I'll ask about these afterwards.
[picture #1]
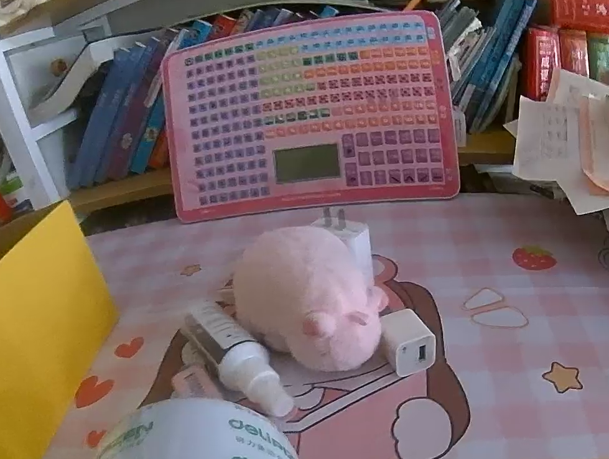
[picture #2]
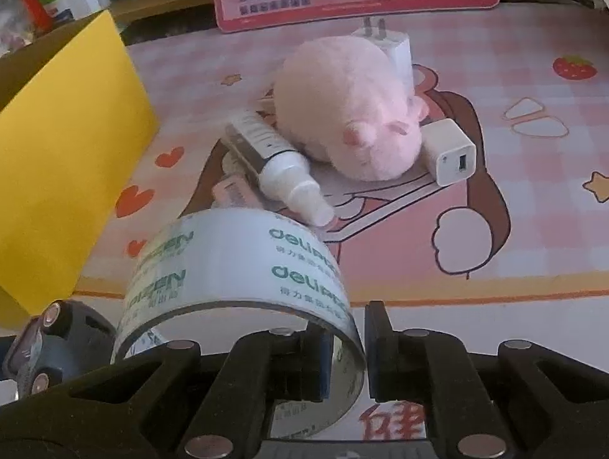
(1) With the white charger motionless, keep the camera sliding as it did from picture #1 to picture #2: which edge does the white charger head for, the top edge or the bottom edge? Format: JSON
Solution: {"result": "the top edge"}
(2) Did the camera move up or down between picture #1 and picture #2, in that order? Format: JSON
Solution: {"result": "down"}
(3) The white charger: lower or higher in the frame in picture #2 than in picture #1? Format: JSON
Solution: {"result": "higher"}
